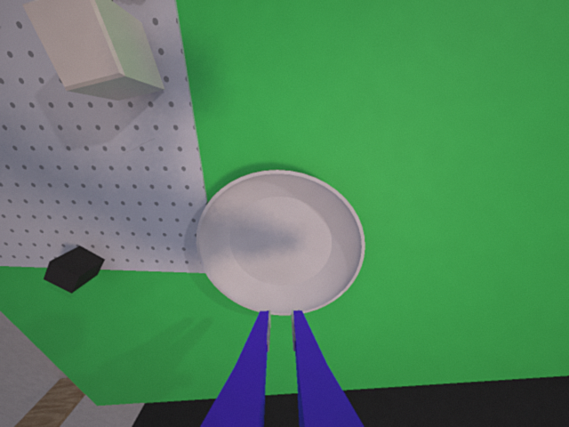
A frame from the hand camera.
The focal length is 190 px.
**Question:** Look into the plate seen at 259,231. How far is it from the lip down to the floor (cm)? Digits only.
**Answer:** 1.5

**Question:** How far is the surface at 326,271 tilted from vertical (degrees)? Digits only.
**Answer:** 67

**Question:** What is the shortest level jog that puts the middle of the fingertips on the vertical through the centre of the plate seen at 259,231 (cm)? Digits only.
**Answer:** 1.0

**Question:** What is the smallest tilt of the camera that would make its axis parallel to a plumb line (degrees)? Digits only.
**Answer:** 22

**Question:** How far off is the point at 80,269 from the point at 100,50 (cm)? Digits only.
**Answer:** 18.3

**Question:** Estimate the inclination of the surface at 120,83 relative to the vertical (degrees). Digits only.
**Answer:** 0

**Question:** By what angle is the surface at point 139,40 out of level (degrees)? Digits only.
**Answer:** 90

